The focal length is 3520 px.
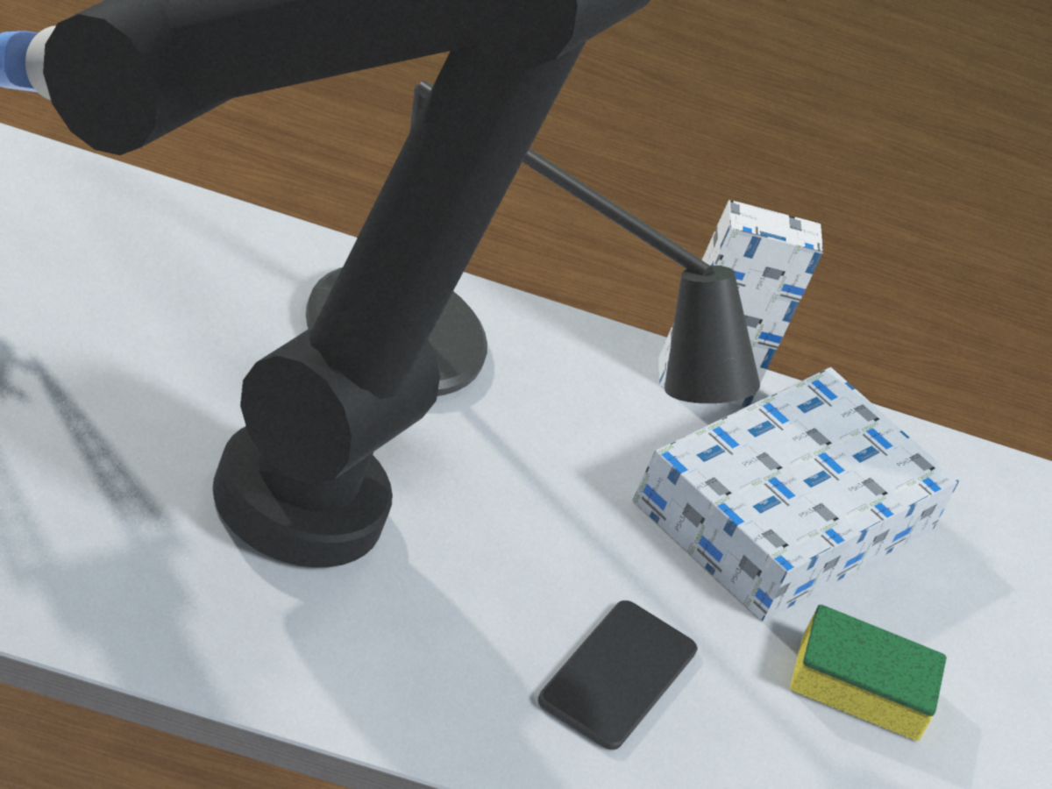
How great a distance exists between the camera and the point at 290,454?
2603mm

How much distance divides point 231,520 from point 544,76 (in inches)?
18.91

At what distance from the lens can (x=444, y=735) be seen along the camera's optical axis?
2.573m

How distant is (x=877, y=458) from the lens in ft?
9.435

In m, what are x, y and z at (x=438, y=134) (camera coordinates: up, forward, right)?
(0.178, 2.418, -0.060)

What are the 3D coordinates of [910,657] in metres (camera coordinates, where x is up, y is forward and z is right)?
(-0.205, 2.741, 0.299)

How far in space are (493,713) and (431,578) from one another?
0.138 metres

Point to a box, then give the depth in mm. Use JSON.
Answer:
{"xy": [794, 492], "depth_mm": 2811}

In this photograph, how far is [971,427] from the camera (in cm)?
436.7

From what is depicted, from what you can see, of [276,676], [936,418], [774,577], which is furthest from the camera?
[936,418]

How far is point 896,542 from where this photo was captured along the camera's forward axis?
2877 millimetres

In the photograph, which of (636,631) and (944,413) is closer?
(636,631)

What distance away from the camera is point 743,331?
2.625 metres

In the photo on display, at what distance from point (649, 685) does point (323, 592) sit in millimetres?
257

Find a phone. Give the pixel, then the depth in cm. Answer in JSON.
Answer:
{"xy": [617, 674], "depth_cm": 266.5}

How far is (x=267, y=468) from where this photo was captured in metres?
2.654

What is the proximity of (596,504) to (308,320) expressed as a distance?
280mm

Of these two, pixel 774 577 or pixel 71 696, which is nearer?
pixel 71 696

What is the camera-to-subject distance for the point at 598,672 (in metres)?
2.660
